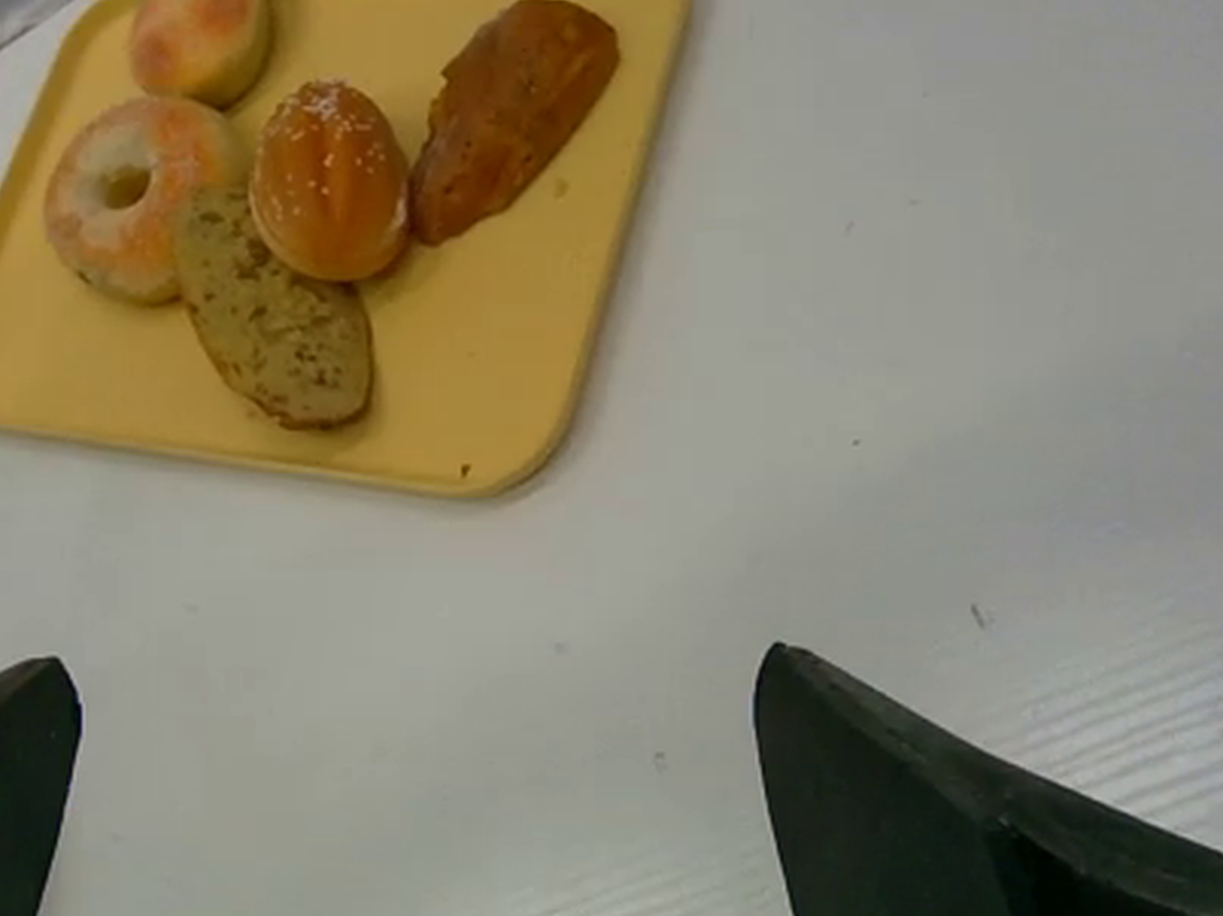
For moving the bun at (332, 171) to the yellow plastic tray at (487, 316), state the direction in the image: up or down.
Answer:
Down
Looking at the gripper camera image, is the bun narrower than 9.2 centimeters?
Answer:
Yes
Which horizontal direction in the frame leads the yellow plastic tray at (487, 316) to the donut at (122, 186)?
Answer:
Left
Across the image, toward the bun, which way does the donut need to go? Left or right?
Answer:
Right
